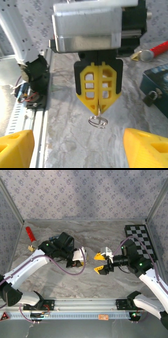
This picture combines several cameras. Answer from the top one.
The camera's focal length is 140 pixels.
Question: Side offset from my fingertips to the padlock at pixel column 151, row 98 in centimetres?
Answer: 23.2cm right

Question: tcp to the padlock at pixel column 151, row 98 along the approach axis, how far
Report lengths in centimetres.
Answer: 29.9cm

